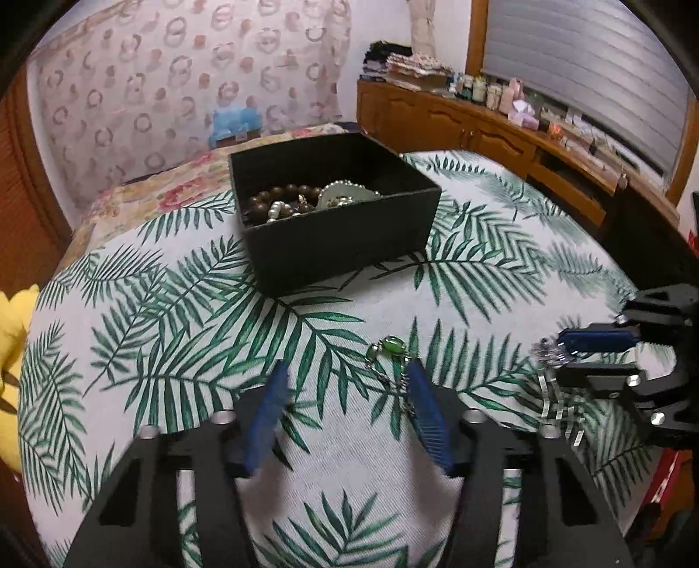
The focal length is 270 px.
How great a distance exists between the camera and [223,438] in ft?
0.212

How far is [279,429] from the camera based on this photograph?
4.74 inches

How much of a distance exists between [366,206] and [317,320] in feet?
0.240

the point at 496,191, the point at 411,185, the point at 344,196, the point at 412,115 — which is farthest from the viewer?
the point at 412,115

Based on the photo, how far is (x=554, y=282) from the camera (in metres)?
0.192

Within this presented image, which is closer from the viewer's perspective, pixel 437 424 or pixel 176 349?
pixel 437 424

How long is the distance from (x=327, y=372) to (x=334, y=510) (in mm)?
74

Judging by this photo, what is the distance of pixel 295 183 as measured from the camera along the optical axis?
0.238 meters

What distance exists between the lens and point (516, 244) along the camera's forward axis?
8.70 inches

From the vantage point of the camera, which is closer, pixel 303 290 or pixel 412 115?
pixel 303 290

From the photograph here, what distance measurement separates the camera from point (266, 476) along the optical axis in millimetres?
105

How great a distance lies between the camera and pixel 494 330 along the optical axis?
0.161m

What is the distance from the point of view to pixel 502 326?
16.3cm

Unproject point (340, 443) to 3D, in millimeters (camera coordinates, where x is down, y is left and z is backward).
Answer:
(71, 4, -118)

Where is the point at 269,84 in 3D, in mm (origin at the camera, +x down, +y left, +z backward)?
(-1506, 560, -1391)

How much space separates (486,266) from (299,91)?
2.031 metres

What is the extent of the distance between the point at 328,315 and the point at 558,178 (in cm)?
121.0

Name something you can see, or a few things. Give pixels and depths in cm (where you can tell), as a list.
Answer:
- yellow plush toy [11, 350]
- black open box [337, 219]: 14.4 cm
- wooden sideboard [503, 136]: 94.4 cm
- palm-leaf cloth [175, 332]: 15.0 cm
